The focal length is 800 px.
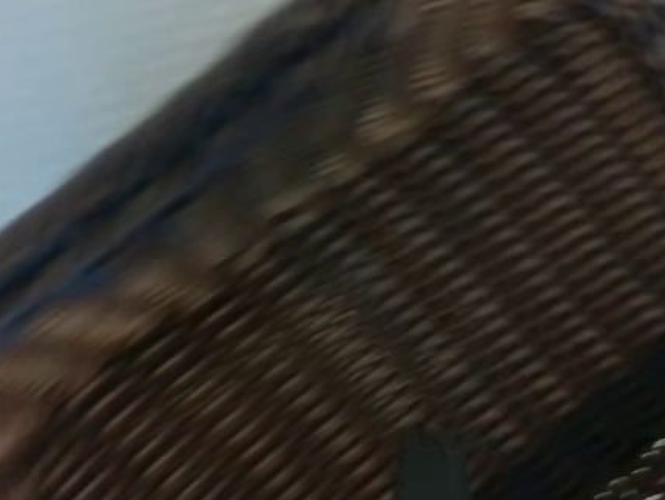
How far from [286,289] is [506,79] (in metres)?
0.108

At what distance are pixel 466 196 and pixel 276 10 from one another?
9.3 centimetres

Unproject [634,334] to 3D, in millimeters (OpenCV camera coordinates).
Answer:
(114, 31, 305)

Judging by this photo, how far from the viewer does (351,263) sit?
0.916ft

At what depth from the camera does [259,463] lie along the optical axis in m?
0.281

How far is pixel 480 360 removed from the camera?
29.4 centimetres

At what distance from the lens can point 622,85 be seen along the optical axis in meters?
0.292

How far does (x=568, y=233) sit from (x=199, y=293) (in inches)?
5.33

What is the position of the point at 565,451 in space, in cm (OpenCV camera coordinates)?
(8.7, 7.5, 30.5)

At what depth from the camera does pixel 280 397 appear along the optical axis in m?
0.280

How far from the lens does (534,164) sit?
289 mm

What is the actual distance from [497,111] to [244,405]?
0.136 metres

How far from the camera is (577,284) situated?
29.8 centimetres

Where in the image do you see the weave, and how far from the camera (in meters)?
[432,218], 0.284 meters

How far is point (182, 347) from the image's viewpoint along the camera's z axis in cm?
27.1
